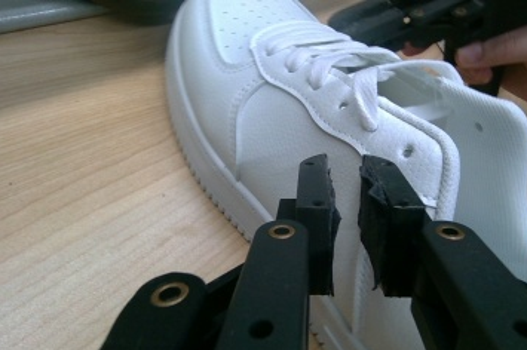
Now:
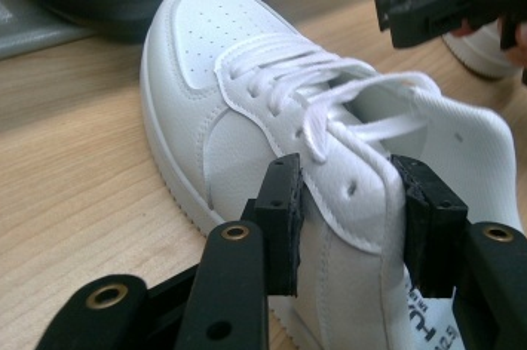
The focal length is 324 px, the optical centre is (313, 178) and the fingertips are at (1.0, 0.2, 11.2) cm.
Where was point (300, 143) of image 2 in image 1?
[346, 113]
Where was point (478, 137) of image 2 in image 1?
[499, 125]
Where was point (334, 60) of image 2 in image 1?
[364, 47]
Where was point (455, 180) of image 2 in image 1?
[472, 169]
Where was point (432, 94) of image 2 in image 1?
[457, 83]
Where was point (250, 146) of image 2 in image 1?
[286, 117]
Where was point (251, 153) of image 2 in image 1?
[287, 124]
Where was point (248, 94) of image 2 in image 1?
[285, 69]
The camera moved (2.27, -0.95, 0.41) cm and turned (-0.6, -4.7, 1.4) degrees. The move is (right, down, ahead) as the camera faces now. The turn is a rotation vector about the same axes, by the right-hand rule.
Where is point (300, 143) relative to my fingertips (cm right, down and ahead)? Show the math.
In image 1: (346, 113)
Lens distortion: small
Corrected for the turn = (346, 113) rotated by (0.6, 4.7, -1.4) degrees = (372, 108)
Shift in x = 372 - 300 = 72 px
Pixels from centre = 372 - 313 = 59 px
Depth = (focal length · move right - pixels from centre · move ahead) / shift = (324 · 2.27 - 59 · 0.41) / 72 = (735.48 - 24.19) / 72 = 711.29 / 72 = 9.9 cm
Right of the camera = (x - centre x) · depth / focal length = (300 - 313) · 9.9 / 324 = -0.4 cm
Down from the camera = (y - centre y) · depth / focal length = (143 - 178) · 9.9 / 324 = -1.1 cm
From the fingertips = (right, down, depth) - fingertips = (-0.4, -1.1, 9.9) - (1.0, 0.2, 11.2) = (-1.4, -1.3, -1.3) cm
Would closing now pinch that exact spot? maybe
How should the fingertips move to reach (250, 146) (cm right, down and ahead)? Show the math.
In image 1: (286, 117)
Lens distortion: small
Corrected for the turn = (286, 117) rotated by (0.6, 4.7, -1.4) degrees = (311, 114)
Shift in x = 311 - 250 = 61 px
Pixels from centre = 311 - 313 = -2 px
Depth = (focal length · move right - pixels from centre · move ahead) / shift = (324 · 2.27 - (-2) · 0.41) / 61 = (735.48 - (-0.82)) / 61 = 736.3 / 61 = 12.1 cm
Right of the camera = (x - centre x) · depth / focal length = (250 - 313) · 12.1 / 324 = -2.4 cm
Down from the camera = (y - centre y) · depth / focal length = (146 - 178) · 12.1 / 324 = -1.2 cm
From the fingertips = (right, down, depth) - fingertips = (-2.4, -1.2, 12.1) - (1.0, 0.2, 11.2) = (-3.4, -1.4, 0.9) cm
Would closing now pinch that exact spot? maybe
